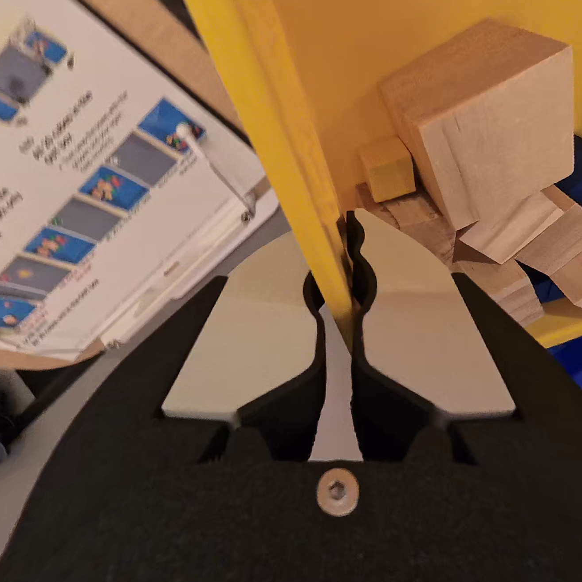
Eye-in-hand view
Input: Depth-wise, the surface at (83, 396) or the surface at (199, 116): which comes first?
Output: Comparing how far the surface at (83, 396) and the surface at (199, 116) are from the camera, the nearer is the surface at (199, 116).
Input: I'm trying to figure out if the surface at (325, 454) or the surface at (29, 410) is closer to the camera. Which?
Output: Between the surface at (29, 410) and the surface at (325, 454), the nearer to the camera turns out to be the surface at (325, 454).
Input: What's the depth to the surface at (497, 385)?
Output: Along the camera's viewing axis, the surface at (497, 385) is 65 mm out.
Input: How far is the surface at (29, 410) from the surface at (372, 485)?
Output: The straight-line distance between the surface at (29, 410) and the surface at (372, 485) is 724 mm.
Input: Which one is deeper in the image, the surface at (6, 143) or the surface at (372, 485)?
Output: Out of the surface at (372, 485) and the surface at (6, 143), the one further from the camera is the surface at (6, 143).
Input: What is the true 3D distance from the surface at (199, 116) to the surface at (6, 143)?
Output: A string stretched from the surface at (199, 116) to the surface at (6, 143) would measure 112 mm.
